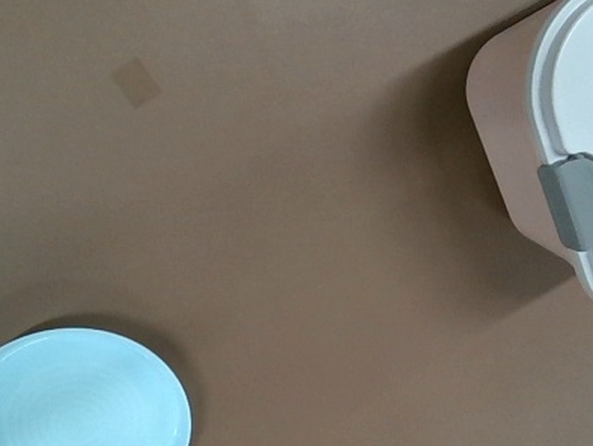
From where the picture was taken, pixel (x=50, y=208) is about 44.9 centimeters away.
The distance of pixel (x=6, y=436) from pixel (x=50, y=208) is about 19.4 centimeters.
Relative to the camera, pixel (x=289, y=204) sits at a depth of 48.9 centimeters.
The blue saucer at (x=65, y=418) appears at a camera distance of 48.3 centimeters.
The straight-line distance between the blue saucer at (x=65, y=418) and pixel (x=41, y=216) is 17.1 centimeters.
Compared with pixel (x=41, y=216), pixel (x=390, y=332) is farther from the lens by 8.9 centimeters.
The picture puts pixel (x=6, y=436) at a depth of 47.6 centimeters.
